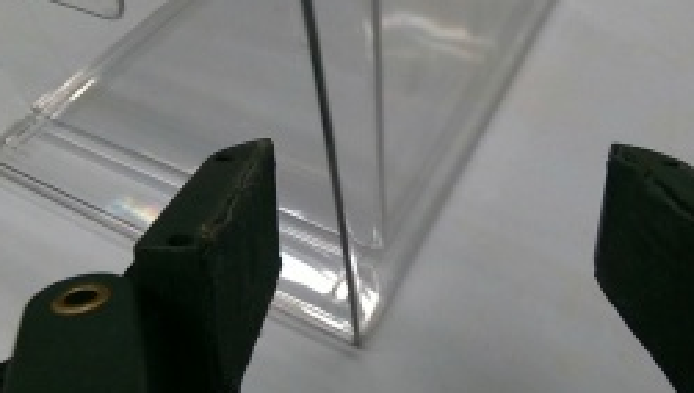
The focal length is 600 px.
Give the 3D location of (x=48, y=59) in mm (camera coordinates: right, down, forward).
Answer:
(-106, -49, 219)

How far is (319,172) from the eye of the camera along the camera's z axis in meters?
0.20

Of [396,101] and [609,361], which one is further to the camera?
[609,361]

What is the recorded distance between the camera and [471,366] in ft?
0.51

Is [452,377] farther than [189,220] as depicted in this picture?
Yes

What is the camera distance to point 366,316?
16.6 centimetres

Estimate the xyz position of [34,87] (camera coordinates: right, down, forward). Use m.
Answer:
(-0.110, -0.039, 0.218)

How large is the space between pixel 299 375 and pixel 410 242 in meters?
0.05

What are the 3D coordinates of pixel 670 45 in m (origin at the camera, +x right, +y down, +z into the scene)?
(0.130, -0.060, 0.229)

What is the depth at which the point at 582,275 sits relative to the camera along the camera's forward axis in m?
0.17

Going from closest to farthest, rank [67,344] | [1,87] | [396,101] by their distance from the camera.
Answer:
[67,344]
[396,101]
[1,87]

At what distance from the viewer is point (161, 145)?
0.702 feet

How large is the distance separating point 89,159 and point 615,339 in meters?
0.18

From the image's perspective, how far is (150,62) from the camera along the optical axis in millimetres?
242

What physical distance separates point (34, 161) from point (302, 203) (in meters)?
0.10

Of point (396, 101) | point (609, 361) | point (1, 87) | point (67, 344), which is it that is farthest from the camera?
point (1, 87)

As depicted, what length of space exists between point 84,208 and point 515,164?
0.14m

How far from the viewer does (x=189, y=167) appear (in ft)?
0.68

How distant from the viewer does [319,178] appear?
7.85 inches

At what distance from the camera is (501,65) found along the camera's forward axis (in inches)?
8.64

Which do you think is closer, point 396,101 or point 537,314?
point 396,101

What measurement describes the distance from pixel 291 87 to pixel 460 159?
72 millimetres

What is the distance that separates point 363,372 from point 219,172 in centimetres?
8.8
